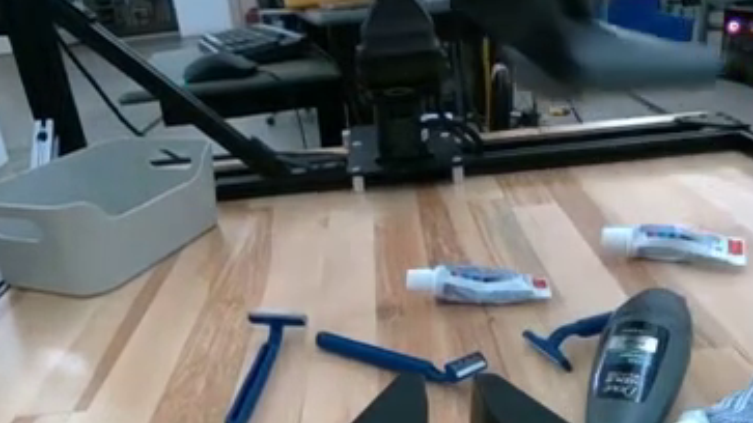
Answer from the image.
Once the picture is given a quarter turn to the left, is the dark grey oblong plastic bottle at [644, 353] positioned higher or lower than the handle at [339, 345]? -> Higher.
If we want the dark grey oblong plastic bottle at [644, 353] and the handle less likely to touch, which way should the handle be nudged sideways in the picture, right or left? -> Left.
